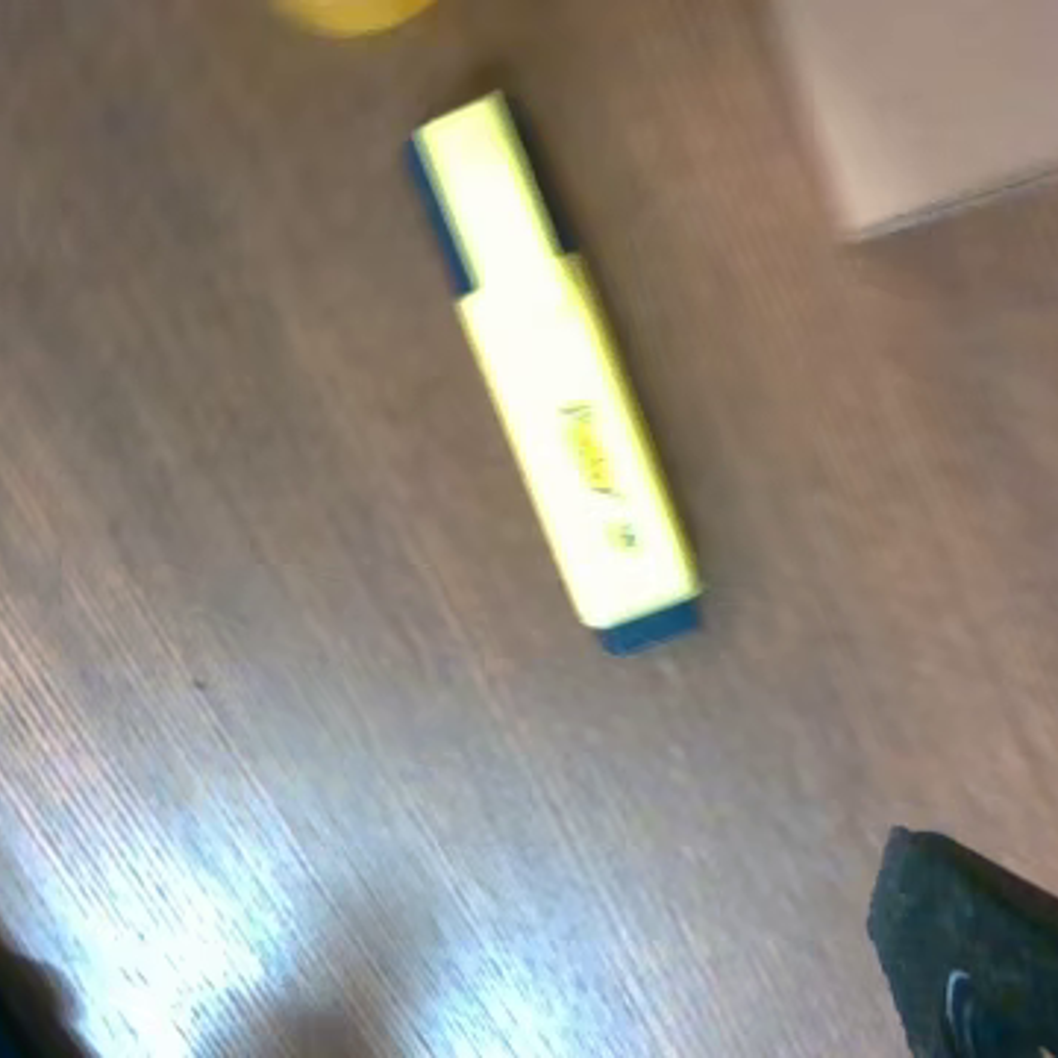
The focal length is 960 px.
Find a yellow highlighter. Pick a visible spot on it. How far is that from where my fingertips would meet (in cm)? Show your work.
Where the fingertips would meet: at (427, 875), depth ≈ 9.5 cm
Yellow highlighter: at (527, 292), depth ≈ 19.7 cm
Forward = object depth - fingertip depth = 19.7 - 9.5 = 10.2 cm
Right of the fingertips ≈ 2.0 cm
Down from the fingertips ≈ -8.3 cm
Straight-line distance = √(forward² + right² + down²) = √(10.2² + 2.0² + (-8.3)²) = 13.3 cm
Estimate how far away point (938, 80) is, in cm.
19.7
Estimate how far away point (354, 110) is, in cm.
20.7
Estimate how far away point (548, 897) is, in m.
0.235
